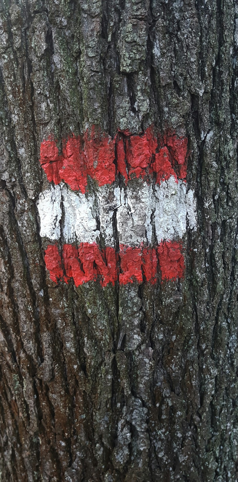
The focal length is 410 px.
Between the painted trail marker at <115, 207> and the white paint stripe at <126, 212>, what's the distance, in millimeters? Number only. 10
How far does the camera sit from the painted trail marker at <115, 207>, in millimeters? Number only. 367
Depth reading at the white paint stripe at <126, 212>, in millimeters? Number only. 367
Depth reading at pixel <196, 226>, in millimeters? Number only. 380
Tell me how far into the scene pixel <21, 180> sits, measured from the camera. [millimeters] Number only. 373
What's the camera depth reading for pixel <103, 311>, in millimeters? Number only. 382
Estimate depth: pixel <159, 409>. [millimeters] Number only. 393
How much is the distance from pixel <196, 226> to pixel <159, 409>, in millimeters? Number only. 176
